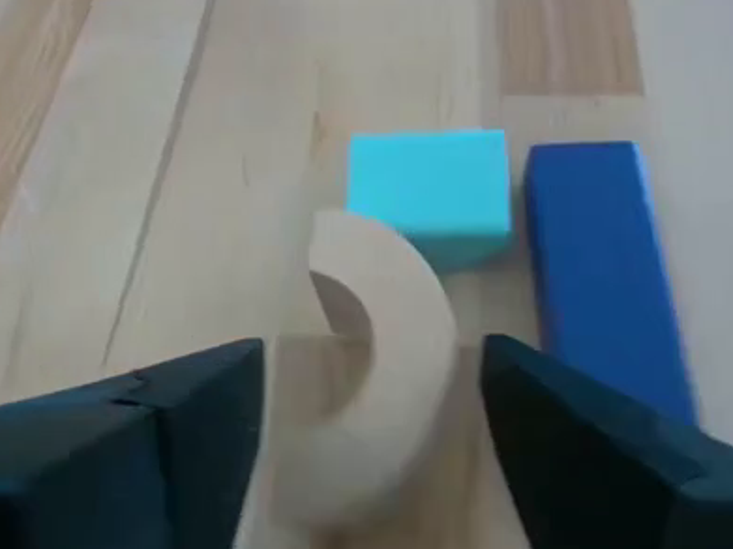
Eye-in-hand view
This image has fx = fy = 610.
Does the camera see the teal cube at (426, 195) from a shorter distance than the point at (535, 538)? no
For the pale wooden arch block at (383, 356) and the point at (216, 192), which is farther from the camera? point at (216, 192)
Tell me the distance between the pale wooden arch block at (383, 356) and the teal cube at (426, 195). [centimetres] Leave out the unit. 4.3
Which of the two, the point at (351, 188) or the point at (430, 287), is further from the camera? point at (351, 188)
Which is more close to camera, the point at (203, 467) or the point at (90, 145)? point at (203, 467)
Quick one: depth of the point at (25, 214)? [centimetres] Leave out the unit. 16.6
The point at (535, 538) and the point at (25, 214): distance? [centimetres] Leave out the unit. 15.4
Work out how far the point at (351, 188) is from the point at (430, 287). [centimetres] Leave out the unit. 3.6
